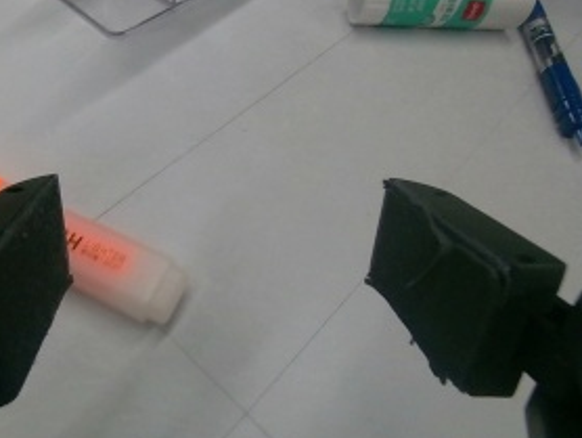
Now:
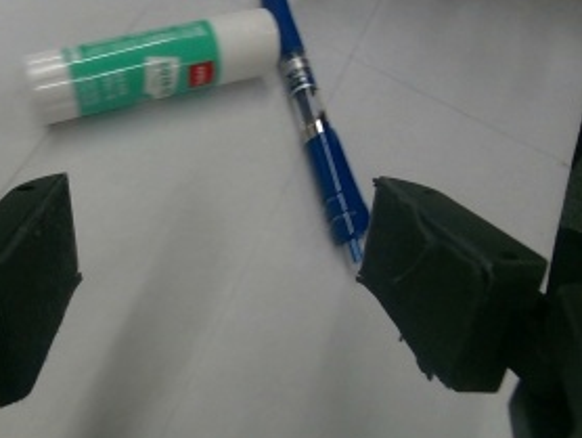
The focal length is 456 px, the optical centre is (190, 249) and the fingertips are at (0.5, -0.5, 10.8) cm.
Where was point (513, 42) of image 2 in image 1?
out of view
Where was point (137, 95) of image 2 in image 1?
[426, 14]
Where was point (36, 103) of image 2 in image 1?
out of view
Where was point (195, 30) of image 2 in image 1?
out of view
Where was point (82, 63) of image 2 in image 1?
out of view
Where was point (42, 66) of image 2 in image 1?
out of view
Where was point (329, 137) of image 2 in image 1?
[561, 66]
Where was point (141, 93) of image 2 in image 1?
[430, 13]
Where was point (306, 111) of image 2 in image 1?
[545, 52]
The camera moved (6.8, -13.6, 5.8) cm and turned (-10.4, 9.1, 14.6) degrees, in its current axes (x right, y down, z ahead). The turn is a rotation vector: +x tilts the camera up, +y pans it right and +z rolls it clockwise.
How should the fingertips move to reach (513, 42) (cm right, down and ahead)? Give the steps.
In image 1: out of view, so can't triangulate
Estimated depth ≈ 22.4 cm
Right of the camera ≈ 16.1 cm
Down from the camera ≈ -10.3 cm
From the fingertips = (right, down, depth) - fingertips = (16.1, -10.3, 22.4) - (0.5, -0.5, 10.8) = (15.6, -9.8, 11.6) cm
Between the fingers? no
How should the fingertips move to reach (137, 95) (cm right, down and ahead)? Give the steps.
In image 1: (426, 14)
Lens distortion: small
With the camera's turn undone = (426, 14) rotated by (10.4, -9.1, -14.6) degrees = (285, -133)
Parallax in y = -133 - 95 = -228 px
Pixels from centre = -133 - 249 = -382 px
Depth = (focal length · move down - pixels from centre · move ahead) / parallax = (456 · (-13.6) - (-382) · 5.8) / (-228) = (-6201.6 - (-2215.6)) / (-228) = -3986 / (-228) = 17.5 cm
Right of the camera = (x - centre x) · depth / focal length = (137 - 190) · 17.5 / 456 = -2.0 cm
Down from the camera = (y - centre y) · depth / focal length = (95 - 249) · 17.5 / 456 = -5.9 cm
From the fingertips = (right, down, depth) - fingertips = (-2.0, -5.9, 17.5) - (0.5, -0.5, 10.8) = (-2.5, -5.4, 6.7) cm
Between the fingers? no
